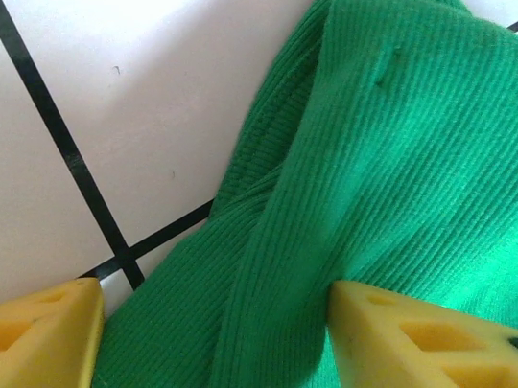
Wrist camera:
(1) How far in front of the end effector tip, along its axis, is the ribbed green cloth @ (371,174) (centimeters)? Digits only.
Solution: 0.8
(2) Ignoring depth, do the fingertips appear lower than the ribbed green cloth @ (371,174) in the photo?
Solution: yes
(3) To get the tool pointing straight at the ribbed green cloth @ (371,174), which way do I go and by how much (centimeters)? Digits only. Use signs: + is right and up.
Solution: [3.6, 3.1]
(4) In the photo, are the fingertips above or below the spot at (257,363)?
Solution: above
